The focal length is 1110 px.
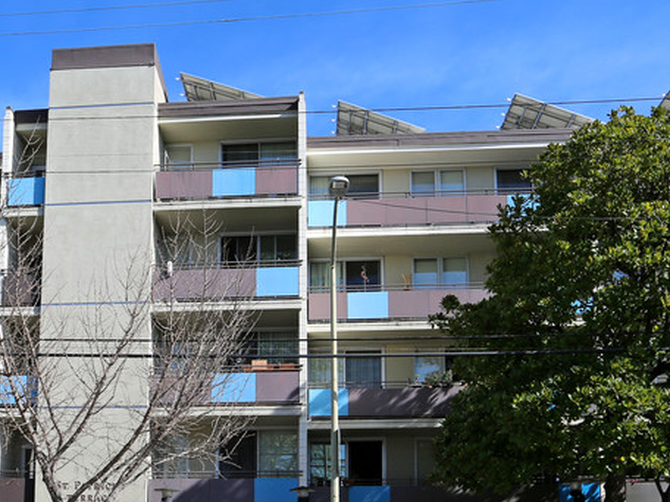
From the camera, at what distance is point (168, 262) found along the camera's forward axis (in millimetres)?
31282

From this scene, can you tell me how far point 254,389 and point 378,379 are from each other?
451 centimetres

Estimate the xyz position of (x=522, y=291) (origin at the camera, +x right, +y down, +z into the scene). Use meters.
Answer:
(3.96, 0.87, 24.34)

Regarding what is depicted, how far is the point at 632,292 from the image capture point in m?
23.3

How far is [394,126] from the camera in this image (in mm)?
37354

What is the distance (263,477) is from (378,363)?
536 centimetres

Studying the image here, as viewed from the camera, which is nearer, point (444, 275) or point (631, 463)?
point (631, 463)

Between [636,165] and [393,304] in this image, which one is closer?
[636,165]

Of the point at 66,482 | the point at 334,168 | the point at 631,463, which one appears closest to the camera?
the point at 631,463

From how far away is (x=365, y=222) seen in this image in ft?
109

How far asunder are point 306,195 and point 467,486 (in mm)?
10260

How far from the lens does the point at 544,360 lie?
23.7 meters

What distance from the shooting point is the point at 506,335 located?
25.0 m

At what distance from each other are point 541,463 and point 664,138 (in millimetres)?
7449

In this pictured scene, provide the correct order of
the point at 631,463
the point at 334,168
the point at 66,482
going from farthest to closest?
the point at 334,168, the point at 66,482, the point at 631,463

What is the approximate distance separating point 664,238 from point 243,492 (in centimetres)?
1312

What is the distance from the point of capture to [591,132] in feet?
82.2

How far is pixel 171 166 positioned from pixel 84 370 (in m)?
7.58

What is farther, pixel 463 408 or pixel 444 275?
pixel 444 275

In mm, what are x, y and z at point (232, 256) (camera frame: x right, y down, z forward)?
(-3075, 153, 33437)

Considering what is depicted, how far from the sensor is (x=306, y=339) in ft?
96.4

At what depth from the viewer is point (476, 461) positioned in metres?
24.4

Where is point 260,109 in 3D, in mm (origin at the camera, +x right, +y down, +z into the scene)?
(-2205, -4189, 33025)
